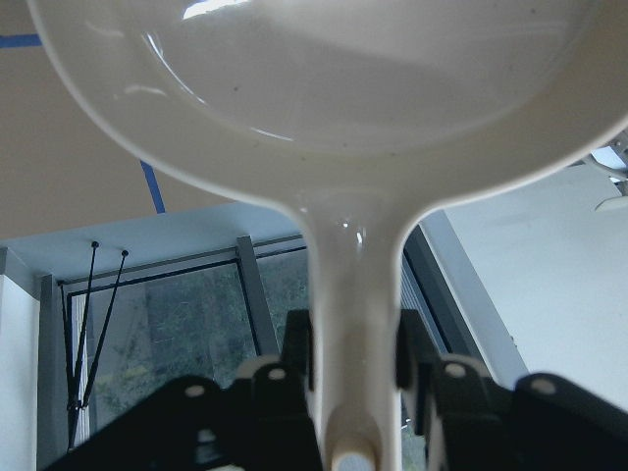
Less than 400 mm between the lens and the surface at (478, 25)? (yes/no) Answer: Yes
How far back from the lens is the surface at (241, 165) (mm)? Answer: 162 mm
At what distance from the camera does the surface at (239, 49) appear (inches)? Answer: 6.9 in
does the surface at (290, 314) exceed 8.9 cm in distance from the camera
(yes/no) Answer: Yes
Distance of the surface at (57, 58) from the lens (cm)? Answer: 13.8 cm
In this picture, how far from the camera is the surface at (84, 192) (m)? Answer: 0.465 m
